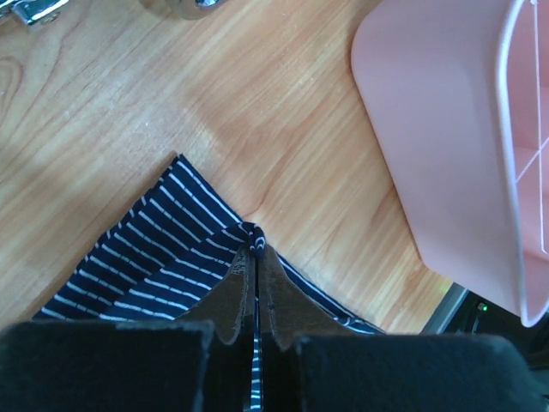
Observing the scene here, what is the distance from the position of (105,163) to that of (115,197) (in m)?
0.01

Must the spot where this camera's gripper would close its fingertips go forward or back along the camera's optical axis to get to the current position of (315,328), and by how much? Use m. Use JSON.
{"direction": "back", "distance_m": 0.075}

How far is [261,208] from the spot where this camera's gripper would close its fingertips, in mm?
49

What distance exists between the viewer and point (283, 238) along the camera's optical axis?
211 millimetres

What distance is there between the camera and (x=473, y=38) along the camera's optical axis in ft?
0.46

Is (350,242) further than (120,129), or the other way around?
(350,242)

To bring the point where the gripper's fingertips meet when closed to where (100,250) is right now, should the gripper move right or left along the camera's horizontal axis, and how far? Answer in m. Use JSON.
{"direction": "left", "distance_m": 0.063}

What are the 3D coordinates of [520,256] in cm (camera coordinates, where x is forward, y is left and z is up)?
(20.3, -13.2, -2.7)

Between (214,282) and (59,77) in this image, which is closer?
(59,77)

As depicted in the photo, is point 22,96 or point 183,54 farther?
point 183,54

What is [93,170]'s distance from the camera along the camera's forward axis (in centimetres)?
13.9

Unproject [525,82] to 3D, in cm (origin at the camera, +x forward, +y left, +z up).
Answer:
(19.5, -12.9, 6.3)

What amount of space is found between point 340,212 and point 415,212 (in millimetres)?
58

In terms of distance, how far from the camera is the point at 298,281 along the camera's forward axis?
8.80 inches

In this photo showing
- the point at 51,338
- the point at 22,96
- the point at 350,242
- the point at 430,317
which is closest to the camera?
the point at 51,338

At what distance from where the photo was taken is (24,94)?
0.12 meters

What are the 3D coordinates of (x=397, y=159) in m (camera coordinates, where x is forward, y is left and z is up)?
(0.228, -0.074, 0.028)

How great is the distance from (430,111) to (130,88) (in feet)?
0.44

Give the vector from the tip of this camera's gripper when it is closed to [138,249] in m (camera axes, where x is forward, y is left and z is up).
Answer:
(0.008, 0.051, 0.000)

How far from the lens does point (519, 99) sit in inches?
8.04

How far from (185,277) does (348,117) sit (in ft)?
0.42

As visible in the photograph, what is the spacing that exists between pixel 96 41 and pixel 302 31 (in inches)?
3.78

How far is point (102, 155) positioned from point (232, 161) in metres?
0.06

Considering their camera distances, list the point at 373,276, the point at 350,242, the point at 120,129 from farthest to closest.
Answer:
the point at 373,276, the point at 350,242, the point at 120,129

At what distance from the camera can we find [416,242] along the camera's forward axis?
0.962 ft

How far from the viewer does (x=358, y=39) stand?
0.627 ft

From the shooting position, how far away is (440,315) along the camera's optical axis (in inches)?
14.84
